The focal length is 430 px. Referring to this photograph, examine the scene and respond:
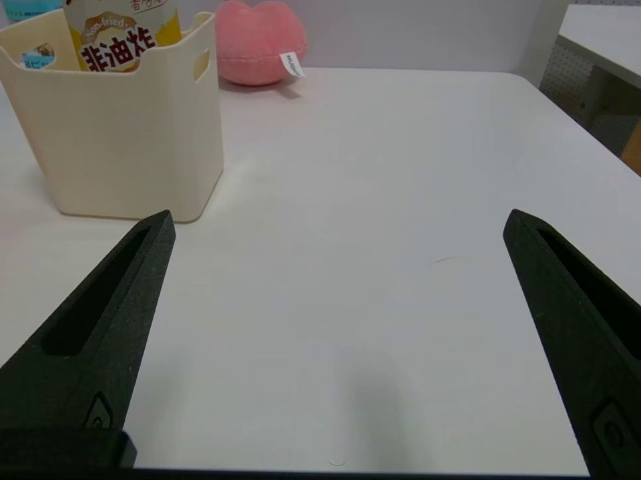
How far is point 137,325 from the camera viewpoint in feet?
0.295

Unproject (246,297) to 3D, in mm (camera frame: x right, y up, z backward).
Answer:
(-44, -34, -257)

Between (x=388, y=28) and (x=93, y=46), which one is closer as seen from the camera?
(x=93, y=46)

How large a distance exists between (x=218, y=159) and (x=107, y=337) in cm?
29.2

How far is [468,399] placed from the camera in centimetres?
21.0

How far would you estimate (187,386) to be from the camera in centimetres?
20.8

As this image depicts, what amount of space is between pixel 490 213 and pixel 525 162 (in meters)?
0.104

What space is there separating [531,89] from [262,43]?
34.6 centimetres

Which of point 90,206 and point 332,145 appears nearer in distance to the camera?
point 90,206

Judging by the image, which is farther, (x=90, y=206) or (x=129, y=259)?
(x=90, y=206)

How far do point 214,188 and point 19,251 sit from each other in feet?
0.476

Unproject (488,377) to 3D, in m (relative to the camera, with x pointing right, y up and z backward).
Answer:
(0.084, -0.069, -0.220)

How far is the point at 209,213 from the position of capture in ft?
1.061

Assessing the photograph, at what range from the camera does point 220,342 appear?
0.230 metres

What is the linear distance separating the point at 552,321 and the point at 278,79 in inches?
19.54

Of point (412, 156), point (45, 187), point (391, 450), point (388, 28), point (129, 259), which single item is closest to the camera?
point (129, 259)

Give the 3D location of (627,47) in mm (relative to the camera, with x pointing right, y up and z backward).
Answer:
(512, 323, -743)

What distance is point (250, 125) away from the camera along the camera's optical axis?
0.450 meters

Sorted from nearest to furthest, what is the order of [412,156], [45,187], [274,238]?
[274,238], [45,187], [412,156]

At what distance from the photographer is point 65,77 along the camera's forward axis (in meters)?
0.241

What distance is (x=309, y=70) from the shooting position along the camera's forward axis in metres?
0.599

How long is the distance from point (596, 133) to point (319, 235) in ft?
2.968

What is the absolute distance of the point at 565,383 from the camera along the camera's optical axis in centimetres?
8.9
